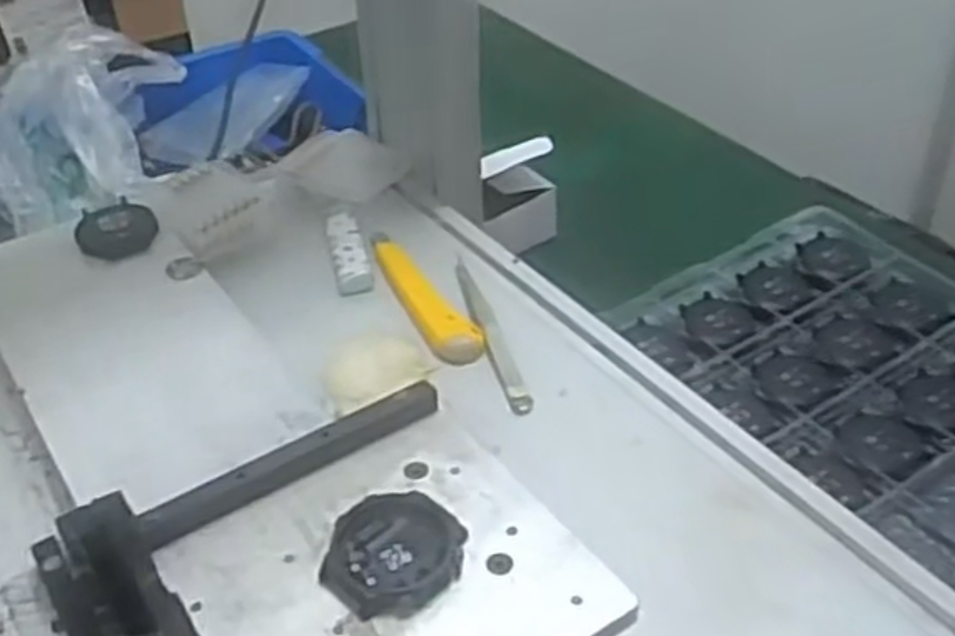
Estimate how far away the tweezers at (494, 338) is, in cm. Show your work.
Opposite edges: (456, 262), (526, 415)
Actual span parallel to the image plane ≈ 9.3 cm
Apparent span = √((526 - 456)² + (415 - 262)²) = 168 px
Focal length ≈ 1060 px
Depth = focal length · actual span / apparent span = 1060 · 9.3 / 168 = 58.7 cm
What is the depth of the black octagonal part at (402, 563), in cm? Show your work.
Opposite edges: (323, 557), (464, 556)
Actual span parallel to the image plane ≈ 5.5 cm
Apparent span = √((464 - 323)² + (557 - 556)²) = 141 px
Depth = focal length · actual span / apparent span = 1060 · 5.5 / 141 = 41.3 cm
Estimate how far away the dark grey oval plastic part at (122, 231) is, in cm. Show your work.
Opposite edges: (74, 230), (160, 230)
Actual span parallel to the image plane ≈ 5.2 cm
Apparent span = 160 - 74 = 86 px
Depth = focal length · actual span / apparent span = 1060 · 5.2 / 86 = 64.1 cm
